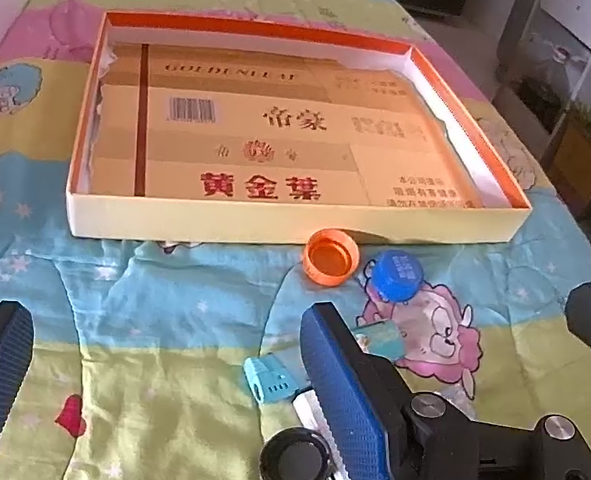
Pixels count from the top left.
measured depth of the spot at column 241, row 232: 26.2 cm
measured depth of the spot at column 209, row 278: 24.9 cm
measured depth of the spot at column 289, row 351: 22.4 cm
measured depth of the spot at column 371, row 63: 45.1 cm
measured depth of the spot at column 553, row 122: 143.5 cm
measured depth of the spot at column 119, row 329: 21.5 cm
distance the spot at column 241, row 232 to the spot at column 119, row 329: 8.5 cm
camera-to-spot at column 340, row 221 distance: 27.2 cm
